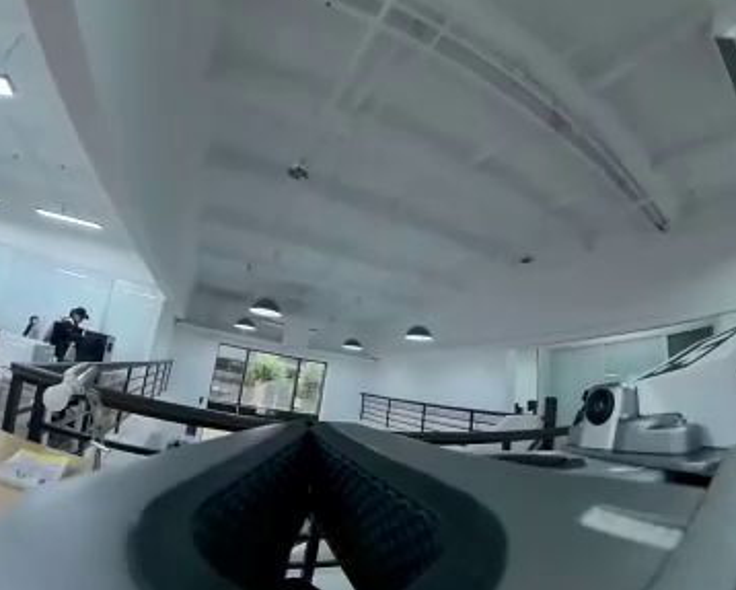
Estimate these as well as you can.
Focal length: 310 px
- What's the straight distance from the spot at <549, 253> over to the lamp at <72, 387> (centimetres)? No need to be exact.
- about 619 cm
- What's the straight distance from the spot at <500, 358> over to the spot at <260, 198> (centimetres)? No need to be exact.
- about 559 cm
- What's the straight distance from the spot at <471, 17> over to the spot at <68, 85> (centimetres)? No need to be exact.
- about 227 cm
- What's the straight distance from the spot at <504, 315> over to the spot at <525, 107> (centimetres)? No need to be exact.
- about 481 cm
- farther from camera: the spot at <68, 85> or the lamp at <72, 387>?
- the spot at <68, 85>
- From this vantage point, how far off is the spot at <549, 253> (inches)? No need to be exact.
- about 207 in
